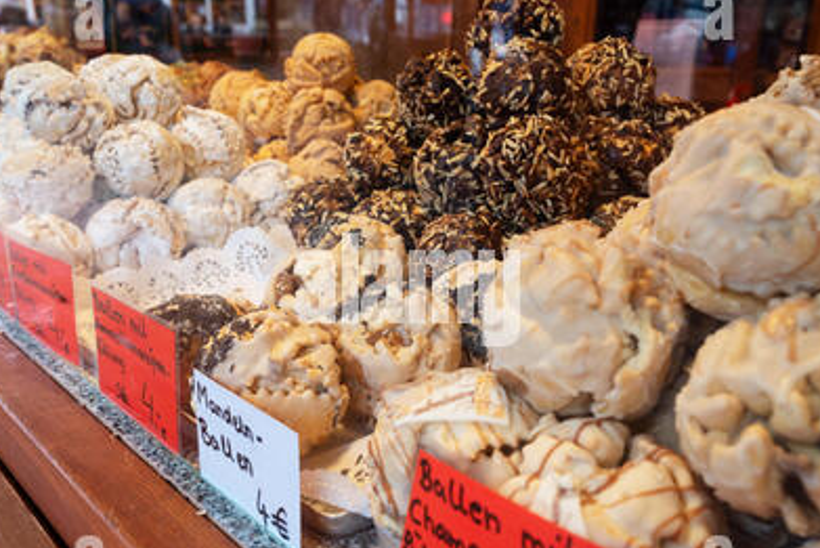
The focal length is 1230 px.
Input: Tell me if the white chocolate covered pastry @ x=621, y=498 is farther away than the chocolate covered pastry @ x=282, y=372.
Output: Nope
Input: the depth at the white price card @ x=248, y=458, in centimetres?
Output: Looks like 57.9 centimetres.
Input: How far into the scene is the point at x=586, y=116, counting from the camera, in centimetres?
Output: About 78.8 centimetres.
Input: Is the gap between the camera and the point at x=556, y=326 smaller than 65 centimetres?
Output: Yep
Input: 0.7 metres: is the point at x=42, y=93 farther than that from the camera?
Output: Yep
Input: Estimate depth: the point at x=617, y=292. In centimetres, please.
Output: It's about 49.6 centimetres away.
